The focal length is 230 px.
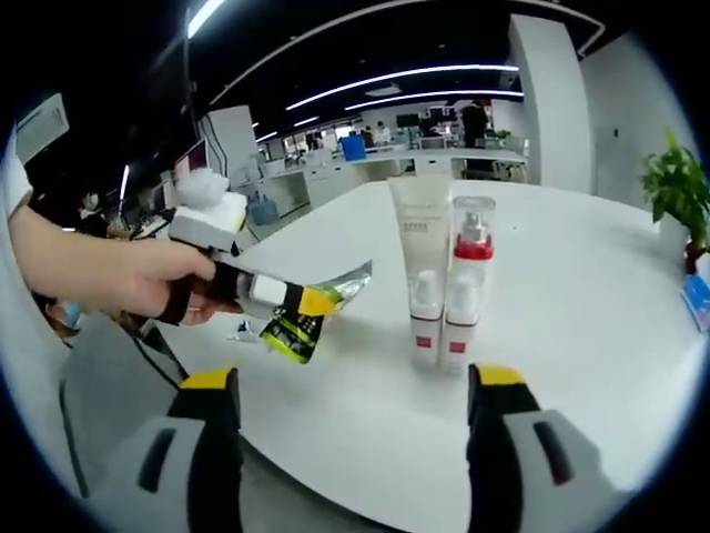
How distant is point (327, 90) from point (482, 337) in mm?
5244

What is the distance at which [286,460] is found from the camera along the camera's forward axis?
15.6 cm

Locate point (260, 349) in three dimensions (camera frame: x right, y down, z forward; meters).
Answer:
(-0.132, 0.120, 0.300)

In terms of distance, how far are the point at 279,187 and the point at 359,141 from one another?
1.516 metres

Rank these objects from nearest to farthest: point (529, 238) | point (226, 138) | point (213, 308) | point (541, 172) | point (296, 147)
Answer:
1. point (213, 308)
2. point (529, 238)
3. point (541, 172)
4. point (226, 138)
5. point (296, 147)

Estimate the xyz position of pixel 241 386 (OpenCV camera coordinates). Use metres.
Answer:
(-0.141, 0.154, 0.242)

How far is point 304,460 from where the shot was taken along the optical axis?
157mm

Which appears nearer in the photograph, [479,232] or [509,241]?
[479,232]

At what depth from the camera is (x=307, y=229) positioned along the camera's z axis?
28.09 inches

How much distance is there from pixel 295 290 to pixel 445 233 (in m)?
0.147

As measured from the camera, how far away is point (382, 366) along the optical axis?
24.4 cm

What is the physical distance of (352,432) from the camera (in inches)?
7.06

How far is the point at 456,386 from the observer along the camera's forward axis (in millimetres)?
198

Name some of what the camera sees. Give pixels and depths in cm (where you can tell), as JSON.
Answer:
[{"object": "red collar", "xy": [474, 252], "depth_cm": 18.3}, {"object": "white round table", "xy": [577, 333]}, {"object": "white tube", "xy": [423, 267]}, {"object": "potted plant", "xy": [671, 183]}]

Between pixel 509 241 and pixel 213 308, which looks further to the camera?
pixel 509 241

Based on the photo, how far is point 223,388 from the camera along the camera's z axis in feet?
0.255

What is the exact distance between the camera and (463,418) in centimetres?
16.5

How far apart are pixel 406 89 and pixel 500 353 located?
18.539 feet
